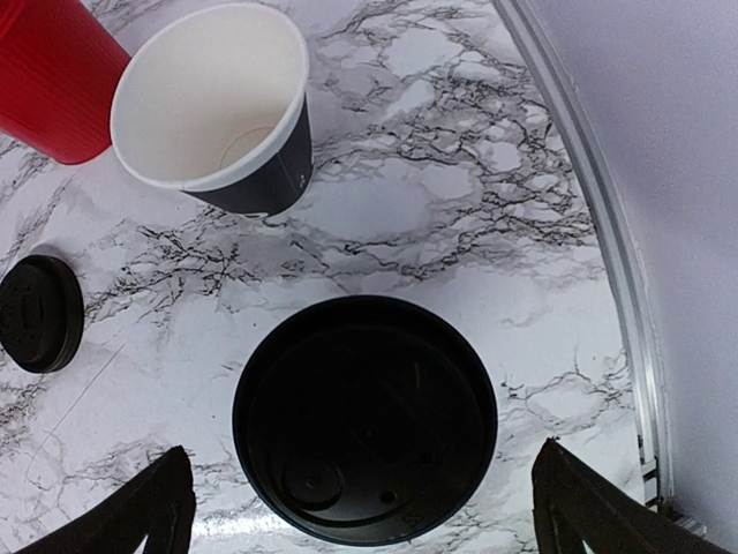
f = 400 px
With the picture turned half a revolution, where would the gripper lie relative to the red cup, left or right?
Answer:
Left
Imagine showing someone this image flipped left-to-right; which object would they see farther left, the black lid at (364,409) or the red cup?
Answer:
The black lid
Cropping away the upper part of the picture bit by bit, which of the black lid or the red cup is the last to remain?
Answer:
The black lid
